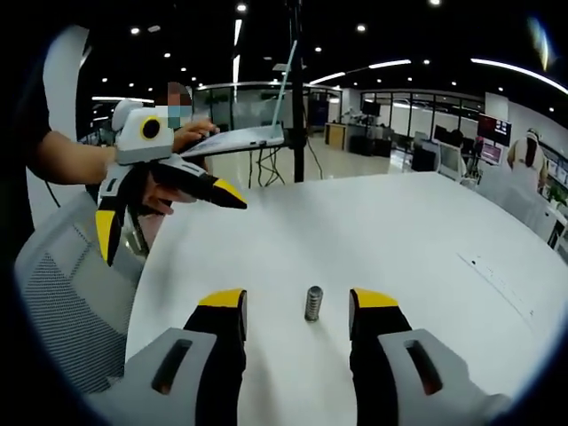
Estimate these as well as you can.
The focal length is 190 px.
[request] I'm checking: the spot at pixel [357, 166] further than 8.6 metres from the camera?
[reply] no
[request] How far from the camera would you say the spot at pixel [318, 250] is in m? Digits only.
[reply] 0.31
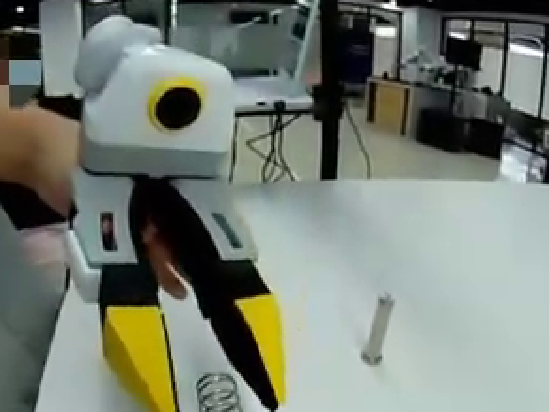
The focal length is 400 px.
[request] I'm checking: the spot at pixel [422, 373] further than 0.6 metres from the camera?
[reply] no
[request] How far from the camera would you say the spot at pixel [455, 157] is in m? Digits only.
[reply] 4.65
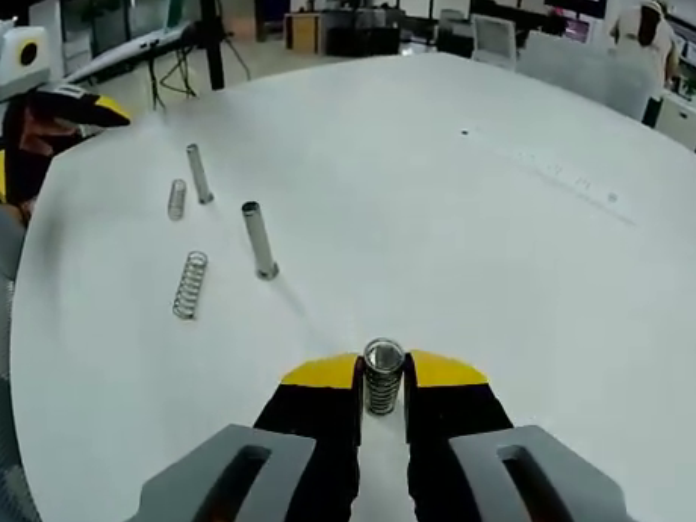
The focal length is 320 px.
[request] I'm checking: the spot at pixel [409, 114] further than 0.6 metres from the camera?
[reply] no
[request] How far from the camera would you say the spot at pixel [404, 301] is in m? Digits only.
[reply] 0.21
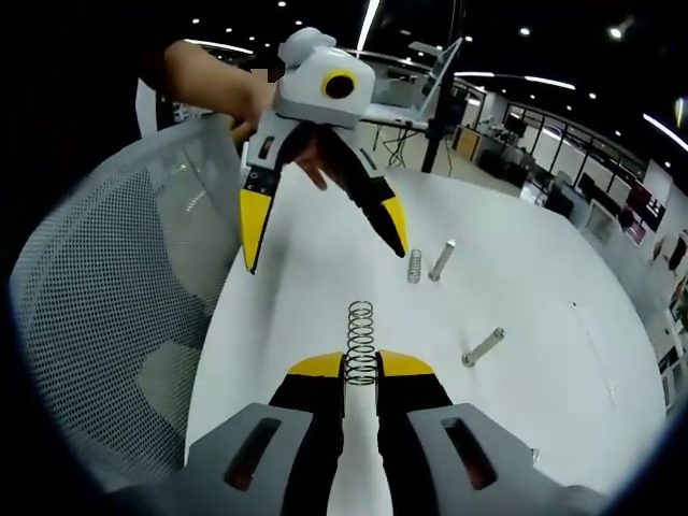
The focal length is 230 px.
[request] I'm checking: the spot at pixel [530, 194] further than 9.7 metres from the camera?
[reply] no
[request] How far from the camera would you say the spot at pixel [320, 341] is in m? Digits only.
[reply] 0.20
